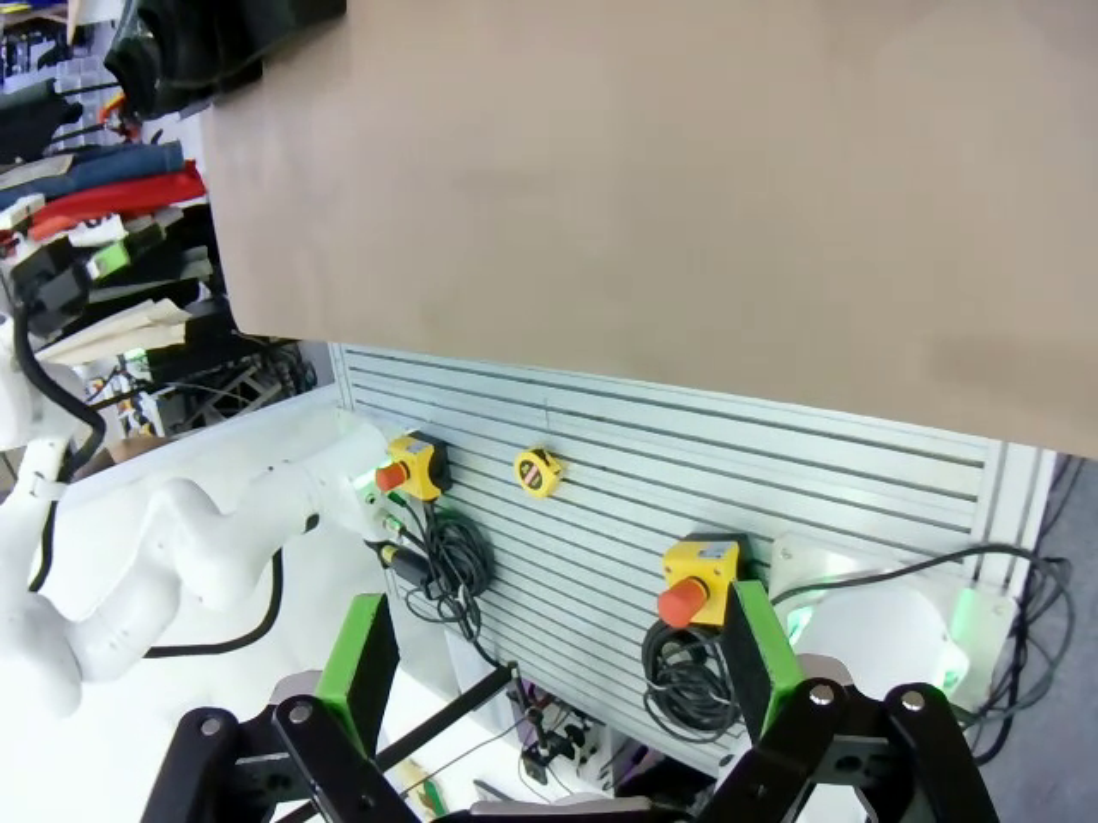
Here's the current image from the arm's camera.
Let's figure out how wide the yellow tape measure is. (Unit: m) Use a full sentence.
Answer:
The real width of the yellow tape measure is roughly 0.062 meters.
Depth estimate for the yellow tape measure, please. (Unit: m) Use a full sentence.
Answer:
The yellow tape measure has a depth from the camera of 0.751 meters.
